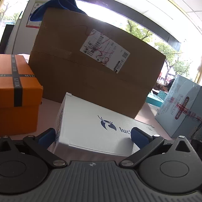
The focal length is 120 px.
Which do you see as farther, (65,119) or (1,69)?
(1,69)

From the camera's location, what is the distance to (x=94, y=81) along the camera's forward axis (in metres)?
0.350

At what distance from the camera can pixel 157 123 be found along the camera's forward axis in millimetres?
560

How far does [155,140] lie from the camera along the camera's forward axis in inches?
3.55

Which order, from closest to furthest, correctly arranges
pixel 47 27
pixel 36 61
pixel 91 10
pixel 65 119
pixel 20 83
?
pixel 65 119 < pixel 20 83 < pixel 47 27 < pixel 36 61 < pixel 91 10

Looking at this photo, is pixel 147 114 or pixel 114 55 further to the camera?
pixel 147 114

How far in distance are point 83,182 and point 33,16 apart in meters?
0.420

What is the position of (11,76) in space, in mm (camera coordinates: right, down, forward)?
(-171, -48, 172)

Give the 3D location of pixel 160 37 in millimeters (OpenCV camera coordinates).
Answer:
(2112, -2183, 3228)

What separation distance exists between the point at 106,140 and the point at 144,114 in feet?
1.725

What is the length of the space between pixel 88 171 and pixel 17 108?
174 millimetres

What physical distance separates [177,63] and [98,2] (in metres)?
3.399

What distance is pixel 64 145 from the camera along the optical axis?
0.307 feet

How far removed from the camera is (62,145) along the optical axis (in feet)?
0.307

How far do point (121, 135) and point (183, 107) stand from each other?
46.3 cm

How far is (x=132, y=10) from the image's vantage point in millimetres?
2771

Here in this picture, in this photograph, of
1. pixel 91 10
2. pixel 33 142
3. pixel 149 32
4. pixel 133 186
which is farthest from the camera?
pixel 149 32

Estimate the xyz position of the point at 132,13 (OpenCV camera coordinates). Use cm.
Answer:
(105.2, -277.5, 283.0)

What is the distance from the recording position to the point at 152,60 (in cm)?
34.5

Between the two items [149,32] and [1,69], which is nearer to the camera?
[1,69]

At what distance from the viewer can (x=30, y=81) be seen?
0.186 meters

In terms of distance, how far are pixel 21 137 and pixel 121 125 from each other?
0.650ft

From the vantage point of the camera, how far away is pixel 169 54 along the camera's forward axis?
11.495ft
